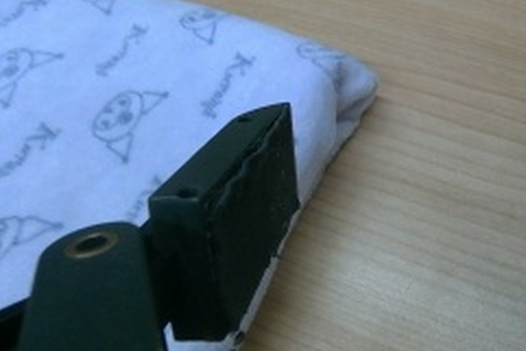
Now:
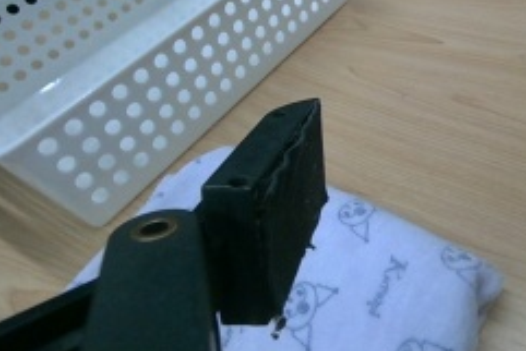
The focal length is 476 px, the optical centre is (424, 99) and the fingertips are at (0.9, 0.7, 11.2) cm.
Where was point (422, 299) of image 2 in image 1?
[266, 89]
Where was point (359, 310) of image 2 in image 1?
[191, 112]
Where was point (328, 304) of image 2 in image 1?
[155, 110]
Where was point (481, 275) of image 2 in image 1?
[344, 67]
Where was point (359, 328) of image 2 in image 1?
[188, 129]
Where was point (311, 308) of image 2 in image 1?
[134, 117]
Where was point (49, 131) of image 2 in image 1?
out of view
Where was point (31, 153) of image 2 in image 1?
out of view
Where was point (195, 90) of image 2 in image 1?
out of view
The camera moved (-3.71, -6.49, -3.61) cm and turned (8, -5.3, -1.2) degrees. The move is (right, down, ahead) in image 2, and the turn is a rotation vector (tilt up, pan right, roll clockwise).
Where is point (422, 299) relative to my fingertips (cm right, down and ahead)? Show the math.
Same point in image 1: (266, 89)
Lens distortion: small
With the camera's turn undone = (266, 89) rotated by (-8, 5.3, 1.2) degrees = (312, 152)
Parallax in y = 152 - 299 = -147 px
Pixels from centre = 152 - 99 = 53 px
Depth = (focal length × move down - pixels from centre × move ahead) / parallax = (476 × (-6.49) - 53 × (-3.61)) / (-147) = (-3089.24 - (-191.33)) / (-147) = -2897.91 / (-147) = 19.7 cm
Right of the camera = (x - centre x) × depth / focal length = (422 - 424) × 19.7 / 476 = -0.1 cm
Down from the camera = (y - centre y) × depth / focal length = (299 - 99) × 19.7 / 476 = 8.3 cm
From the fingertips = (right, down, depth) - fingertips = (-0.1, 8.3, 19.7) - (0.9, 0.7, 11.2) = (-1.0, 7.6, 8.5) cm
Between the fingers? no
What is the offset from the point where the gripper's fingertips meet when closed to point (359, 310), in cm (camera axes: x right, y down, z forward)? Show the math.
Same point in image 1: (191, 112)
Lens distortion: small
With the camera's turn undone = (191, 112) rotated by (-8, 5.3, 1.2) degrees = (240, 173)
Parallax in y = 173 - 310 = -137 px
Pixels from centre = 173 - 99 = 74 px
Depth = (focal length × move down - pixels from centre × move ahead) / parallax = (476 × (-6.49) - 74 × (-3.61)) / (-137) = (-3089.24 - (-267.14)) / (-137) = -2822.1 / (-137) = 20.6 cm
Right of the camera = (x - centre x) × depth / focal length = (359 - 424) × 20.6 / 476 = -2.8 cm
Down from the camera = (y - centre y) × depth / focal length = (310 - 99) × 20.6 / 476 = 9.1 cm
From the fingertips = (right, down, depth) - fingertips = (-2.8, 9.1, 20.6) - (0.9, 0.7, 11.2) = (-3.7, 8.4, 9.4) cm
Between the fingers? no
